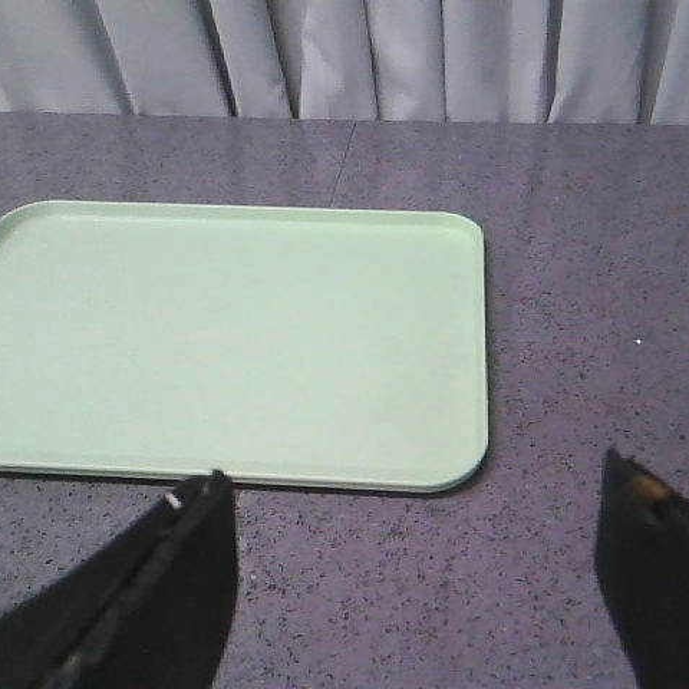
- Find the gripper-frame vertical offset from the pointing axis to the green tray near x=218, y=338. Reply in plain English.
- You'd move 9.5 centimeters down.
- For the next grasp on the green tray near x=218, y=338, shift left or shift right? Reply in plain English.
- It's left for the green tray near x=218, y=338.
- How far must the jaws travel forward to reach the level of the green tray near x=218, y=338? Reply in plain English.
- Around 32.5 centimeters forward.
